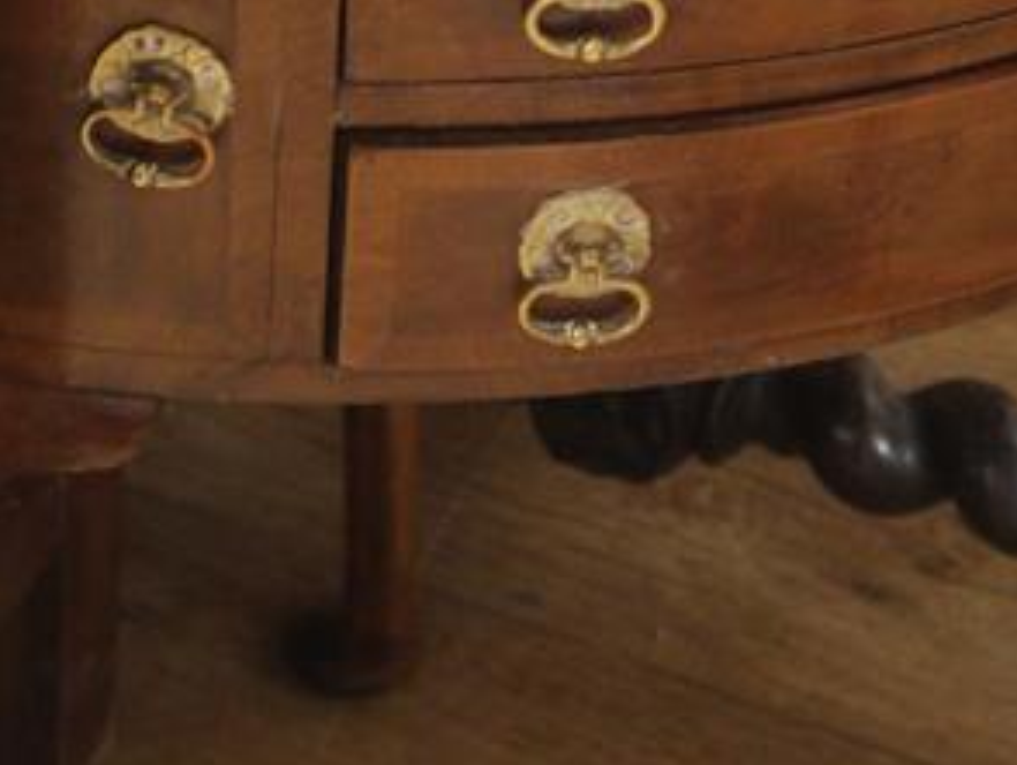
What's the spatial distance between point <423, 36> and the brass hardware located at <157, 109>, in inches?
3.8 inches
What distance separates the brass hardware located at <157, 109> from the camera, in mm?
2176 millimeters
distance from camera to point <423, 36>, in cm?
216.7 centimeters
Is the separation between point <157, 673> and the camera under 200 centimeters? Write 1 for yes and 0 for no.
0
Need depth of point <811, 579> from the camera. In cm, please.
323.3 centimeters
